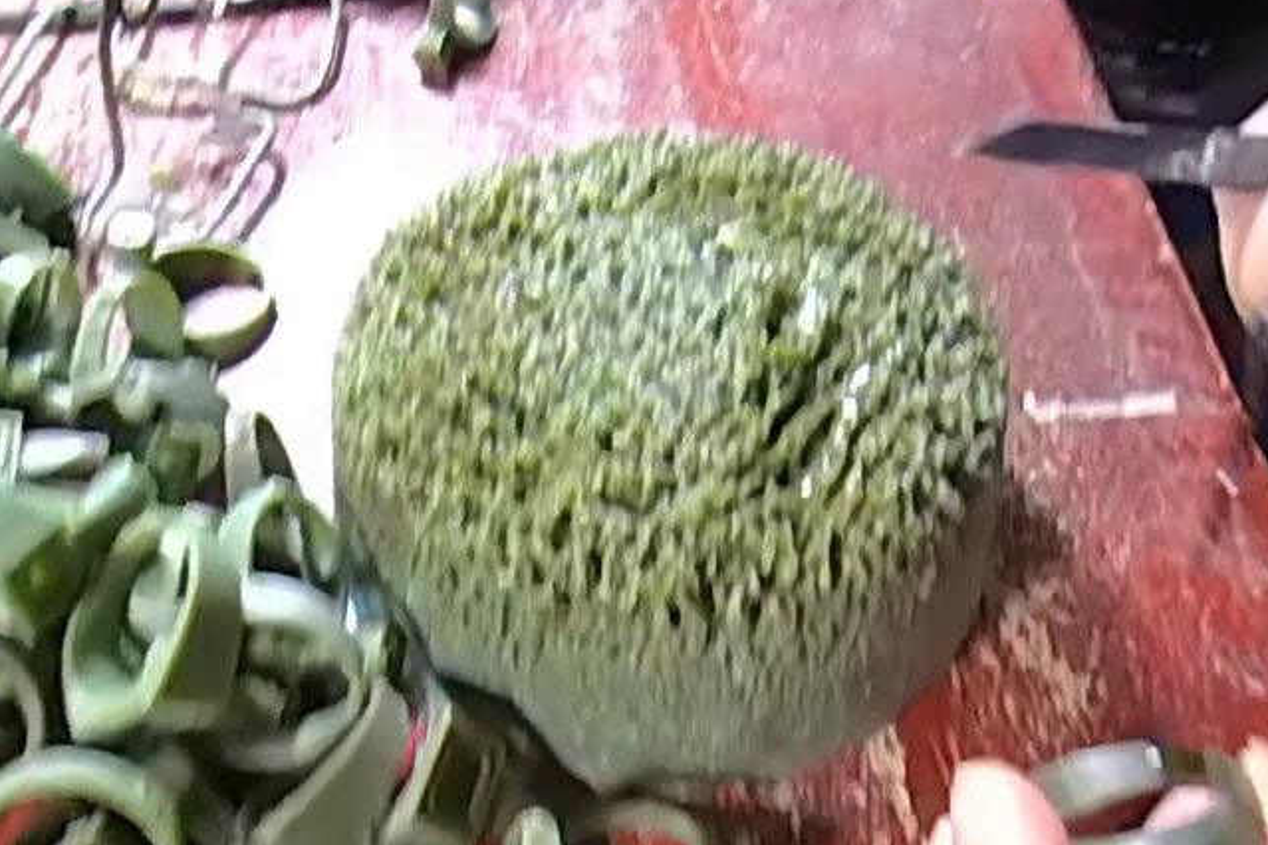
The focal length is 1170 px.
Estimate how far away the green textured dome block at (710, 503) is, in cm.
18.8
